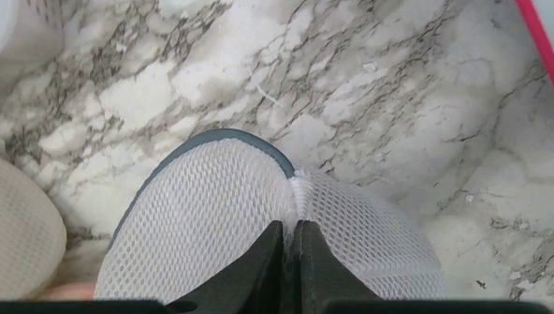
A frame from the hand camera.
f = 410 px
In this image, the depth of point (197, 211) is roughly 18.0 cm.
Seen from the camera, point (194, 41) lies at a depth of 32.1 cm.
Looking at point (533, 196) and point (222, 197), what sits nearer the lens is point (222, 197).
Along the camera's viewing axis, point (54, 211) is 31.3 cm out.
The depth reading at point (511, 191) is 28.7 cm.
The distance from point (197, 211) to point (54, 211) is 18.7 cm.
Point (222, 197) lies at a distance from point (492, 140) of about 21.8 cm.
